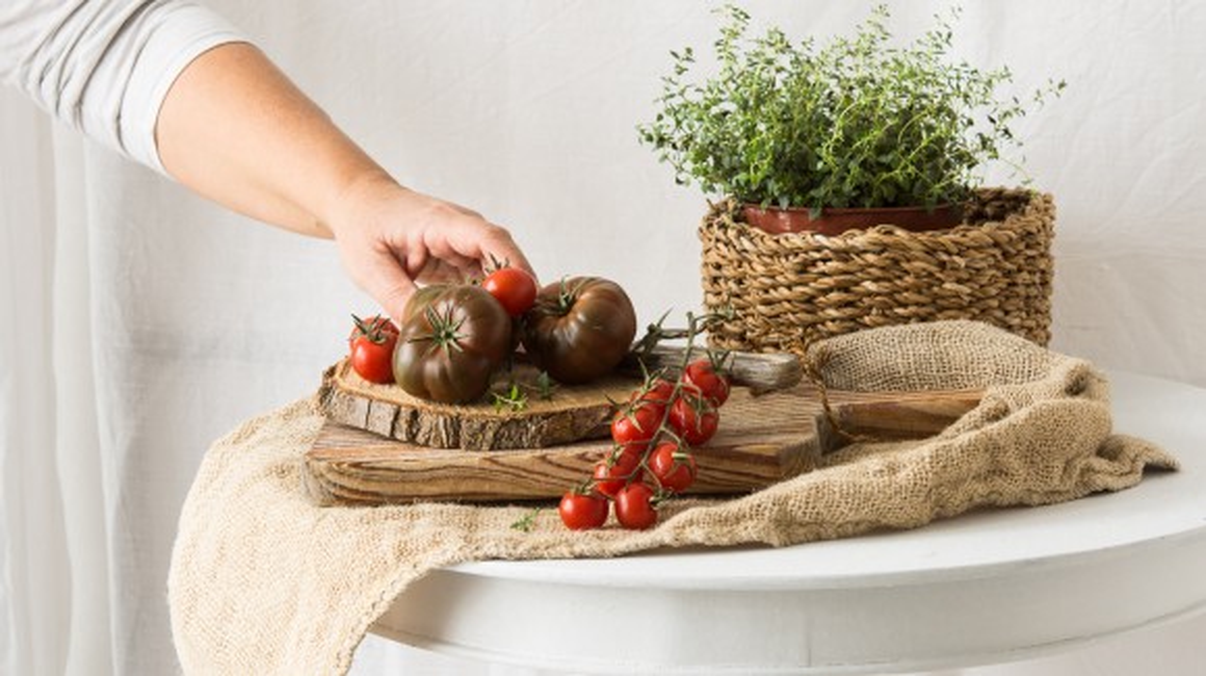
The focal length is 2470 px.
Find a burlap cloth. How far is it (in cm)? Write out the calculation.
Position in the image: (369, 556)
Edges: (169, 589), (1109, 414)
Apparent size = √((1109 - 169)² + (589 - 414)²) = 956 px
True size ≈ 56.2 cm
Distance from the camera = focal length · true size / apparent size = 2470 · 56.2 / 956 = 145.2 cm
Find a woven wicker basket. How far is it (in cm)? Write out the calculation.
Position in the image: (882, 275)
Edges: (703, 288), (1049, 263)
Apparent size = √((1049 - 703)² + (288 - 263)²) = 347 px
True size ≈ 24.0 cm
Distance from the camera = focal length · true size / apparent size = 2470 · 24.0 / 347 = 170.8 cm
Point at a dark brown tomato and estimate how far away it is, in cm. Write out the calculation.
Position in the image: (452, 344)
Edges: (412, 394), (489, 294)
Apparent size = √((489 - 412)² + (394 - 294)²) = 126 px
True size ≈ 7.6 cm
Distance from the camera = focal length · true size / apparent size = 2470 · 7.6 / 126 = 149.0 cm
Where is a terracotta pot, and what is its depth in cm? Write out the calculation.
Position in the image: (849, 219)
Edges: (745, 219), (959, 217)
Apparent size = √((959 - 745)² + (219 - 217)²) = 214 px
True size ≈ 15.1 cm
Distance from the camera = focal length · true size / apparent size = 2470 · 15.1 / 214 = 174.3 cm
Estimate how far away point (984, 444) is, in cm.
144.3
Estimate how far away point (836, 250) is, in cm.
168.9
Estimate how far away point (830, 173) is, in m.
1.739
